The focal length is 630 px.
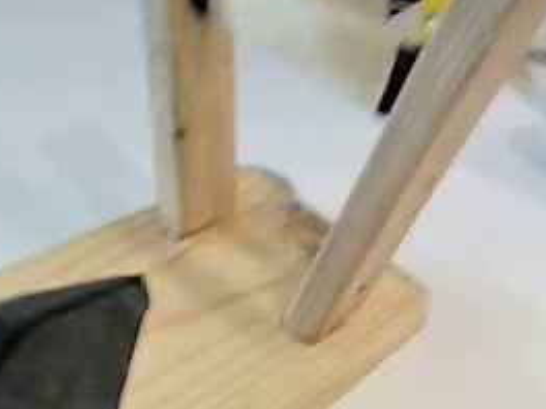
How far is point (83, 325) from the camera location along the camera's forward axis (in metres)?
0.08

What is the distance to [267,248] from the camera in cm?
30.9

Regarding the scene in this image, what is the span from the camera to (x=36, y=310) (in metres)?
0.07

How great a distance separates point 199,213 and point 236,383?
96 mm

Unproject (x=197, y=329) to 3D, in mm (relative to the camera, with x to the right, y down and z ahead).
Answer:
(-31, 53, 264)

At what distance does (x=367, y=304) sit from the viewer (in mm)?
280

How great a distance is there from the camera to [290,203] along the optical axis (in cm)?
34.0

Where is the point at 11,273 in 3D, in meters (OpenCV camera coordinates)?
(-0.107, 0.029, 0.270)

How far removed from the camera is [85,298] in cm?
8.4

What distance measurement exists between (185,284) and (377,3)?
0.43 meters

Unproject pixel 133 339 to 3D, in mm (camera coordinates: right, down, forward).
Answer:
(-21, 21, 97)

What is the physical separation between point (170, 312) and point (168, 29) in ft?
0.38

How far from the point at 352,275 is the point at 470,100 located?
79mm

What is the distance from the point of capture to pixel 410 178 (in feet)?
0.65

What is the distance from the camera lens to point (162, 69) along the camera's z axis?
0.893 ft

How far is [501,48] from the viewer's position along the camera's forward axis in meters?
0.17
